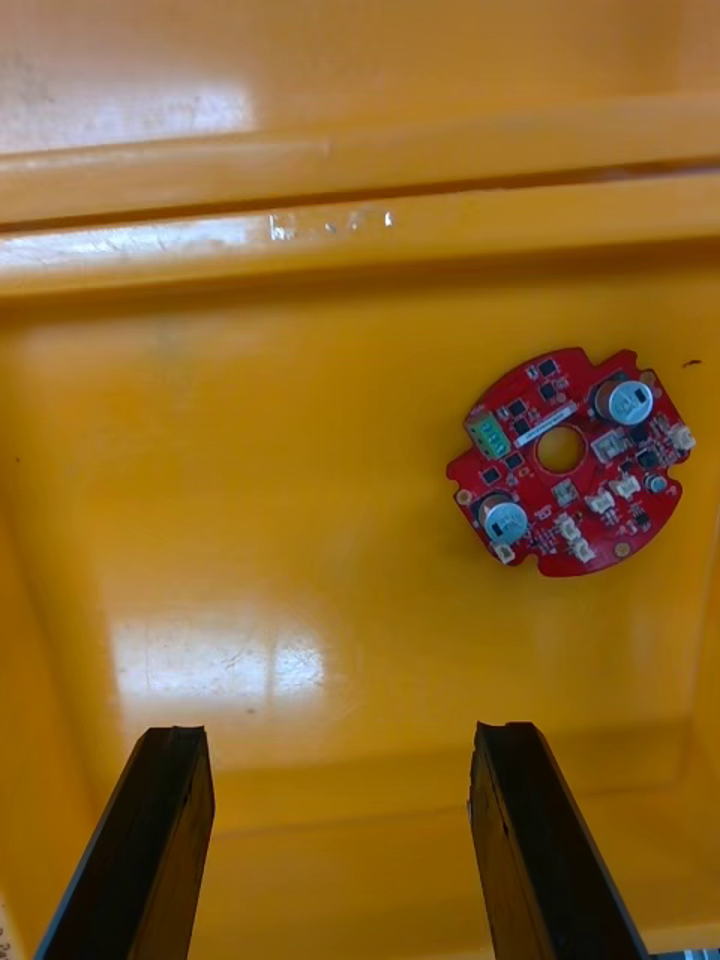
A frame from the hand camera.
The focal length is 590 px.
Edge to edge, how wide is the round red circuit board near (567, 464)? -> 91 mm
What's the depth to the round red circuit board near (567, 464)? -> 239 mm
